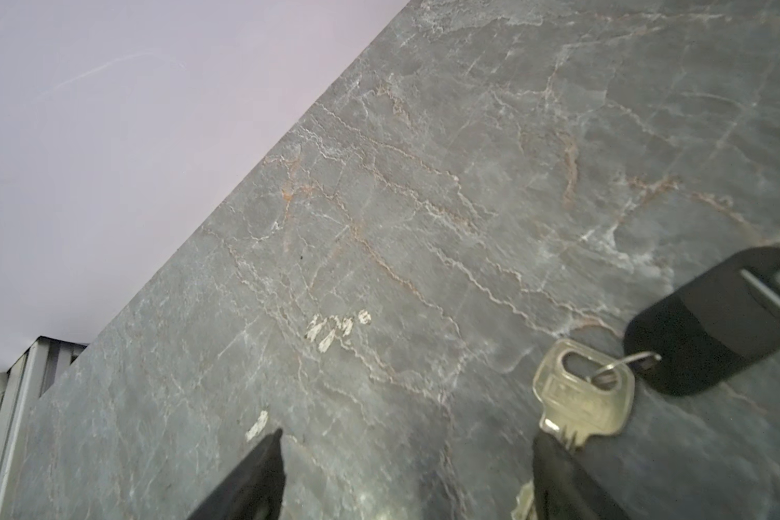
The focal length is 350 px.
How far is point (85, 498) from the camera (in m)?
0.20
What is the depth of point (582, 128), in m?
0.14
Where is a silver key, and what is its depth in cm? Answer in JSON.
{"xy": [585, 391], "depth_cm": 10.1}
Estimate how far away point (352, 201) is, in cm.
18.7
